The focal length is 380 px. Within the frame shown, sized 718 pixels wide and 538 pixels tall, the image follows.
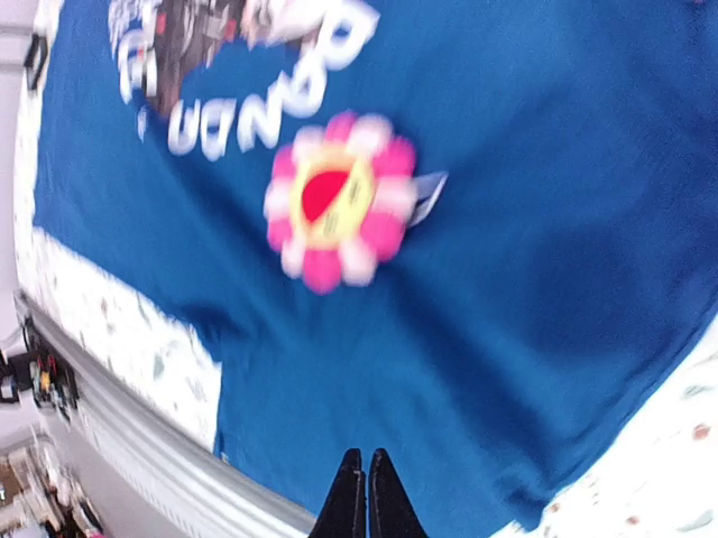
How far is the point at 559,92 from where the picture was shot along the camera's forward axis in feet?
0.383

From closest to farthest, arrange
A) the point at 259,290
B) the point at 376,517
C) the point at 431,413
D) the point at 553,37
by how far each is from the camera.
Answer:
the point at 376,517 < the point at 553,37 < the point at 431,413 < the point at 259,290

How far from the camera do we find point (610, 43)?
4.06 inches

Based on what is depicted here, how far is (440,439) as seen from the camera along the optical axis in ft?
0.523

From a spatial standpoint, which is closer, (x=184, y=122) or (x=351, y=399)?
(x=351, y=399)

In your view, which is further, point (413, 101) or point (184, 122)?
point (184, 122)

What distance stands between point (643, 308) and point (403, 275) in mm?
97

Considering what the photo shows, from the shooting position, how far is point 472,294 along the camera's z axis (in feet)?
0.475

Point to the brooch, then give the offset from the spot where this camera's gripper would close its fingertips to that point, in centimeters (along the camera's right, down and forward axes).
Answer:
(350, 202), offset (-0.5, -7.9, 5.7)

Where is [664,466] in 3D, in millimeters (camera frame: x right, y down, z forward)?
(137, 90, 118)

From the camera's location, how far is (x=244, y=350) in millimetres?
208

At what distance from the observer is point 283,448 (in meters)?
0.209

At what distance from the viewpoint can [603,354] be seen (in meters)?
0.122

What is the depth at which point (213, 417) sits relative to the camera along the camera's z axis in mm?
239

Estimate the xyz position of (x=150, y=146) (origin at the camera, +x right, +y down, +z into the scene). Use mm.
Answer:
(-142, -82, 224)

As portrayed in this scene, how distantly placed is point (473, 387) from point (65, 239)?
39.9cm

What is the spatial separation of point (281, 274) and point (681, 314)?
17.8 centimetres

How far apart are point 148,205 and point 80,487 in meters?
0.672
